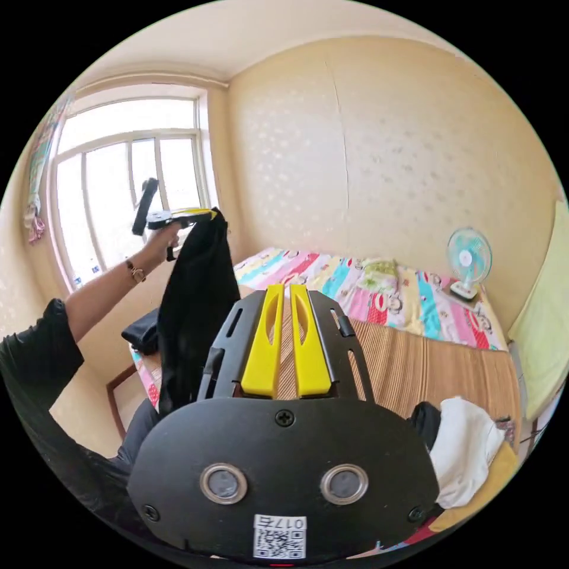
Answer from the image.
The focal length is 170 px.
| point (316, 225) / point (149, 351) distance (m) | 1.60 |
| point (149, 351) distance to camera (m) | 0.67 |
| dist point (422, 243) to point (310, 256) (m) | 0.99 |
| point (422, 243) distance from viewpoint (m) | 1.01 |
